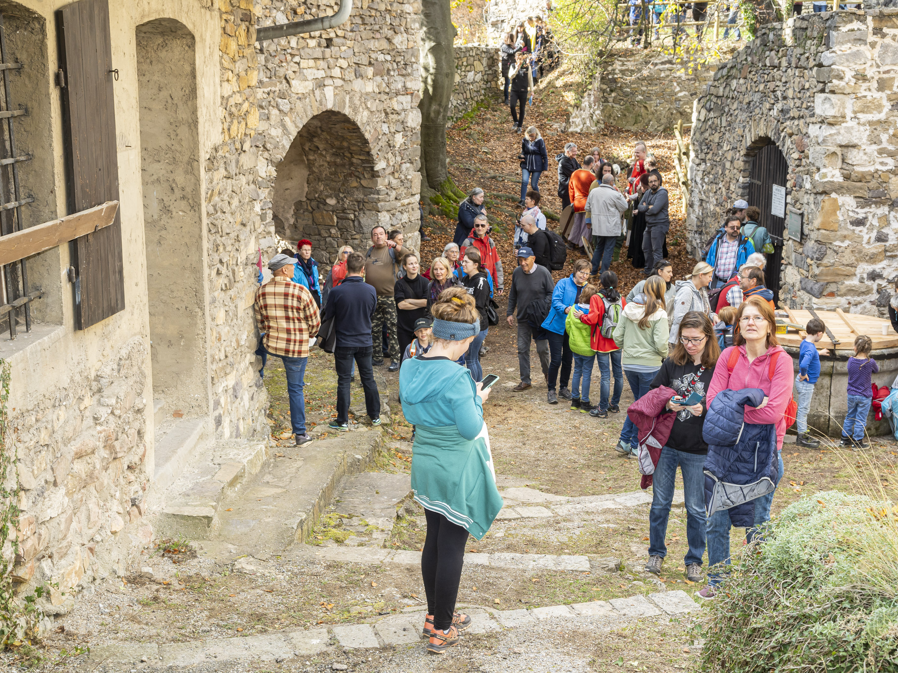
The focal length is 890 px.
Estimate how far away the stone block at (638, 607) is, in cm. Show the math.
Edge pixels: (609, 600), (660, 613)
True size ≈ 26.6 cm
Size in pixels = √((660 - 609)² + (613 - 600)²) = 53 px
Depth = focal length × true size / size in pixels = 890 × 26.6 / 53 = 446.7 cm
